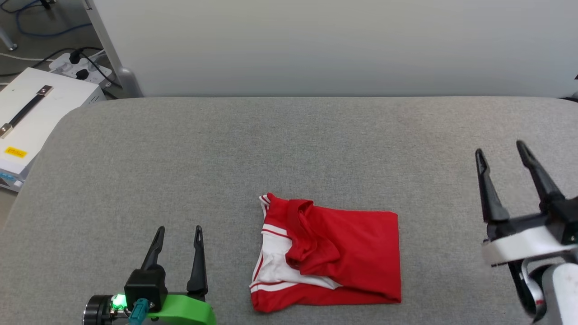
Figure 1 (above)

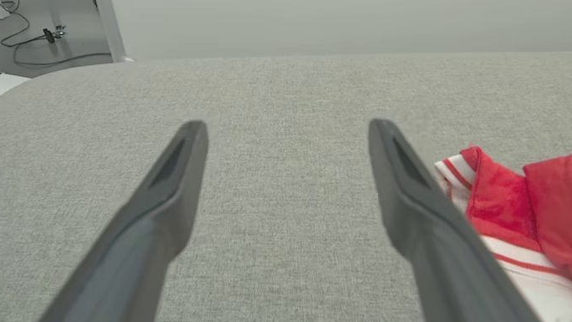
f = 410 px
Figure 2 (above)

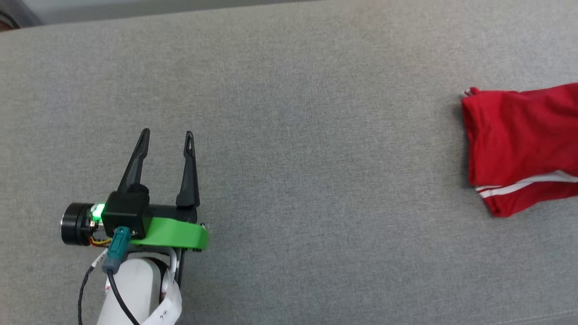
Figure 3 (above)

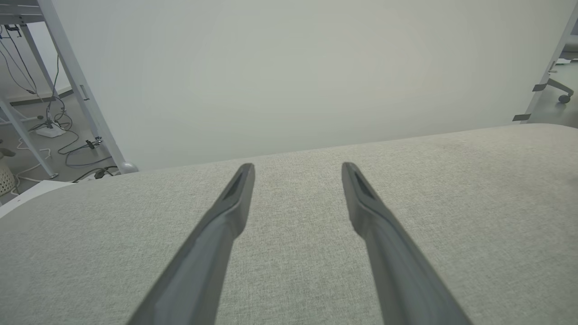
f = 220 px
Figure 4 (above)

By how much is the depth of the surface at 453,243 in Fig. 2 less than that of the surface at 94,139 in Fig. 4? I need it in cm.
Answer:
124.8 cm
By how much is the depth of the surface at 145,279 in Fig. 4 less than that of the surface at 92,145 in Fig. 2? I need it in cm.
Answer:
15.2 cm
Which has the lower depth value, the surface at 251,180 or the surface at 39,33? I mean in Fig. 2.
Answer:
The surface at 251,180
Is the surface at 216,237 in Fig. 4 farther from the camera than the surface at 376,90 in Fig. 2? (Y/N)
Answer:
N
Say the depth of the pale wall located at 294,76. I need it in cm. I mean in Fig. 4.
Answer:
51.4 cm
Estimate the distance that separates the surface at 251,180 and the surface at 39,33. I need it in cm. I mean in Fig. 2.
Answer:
166.9 cm
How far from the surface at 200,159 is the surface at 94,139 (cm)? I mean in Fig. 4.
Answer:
120.3 cm
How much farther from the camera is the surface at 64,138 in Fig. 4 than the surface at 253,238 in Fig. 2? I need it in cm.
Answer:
112.6 cm
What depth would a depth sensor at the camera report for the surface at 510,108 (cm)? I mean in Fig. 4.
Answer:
63.3 cm
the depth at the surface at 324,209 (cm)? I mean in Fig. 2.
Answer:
26.9 cm
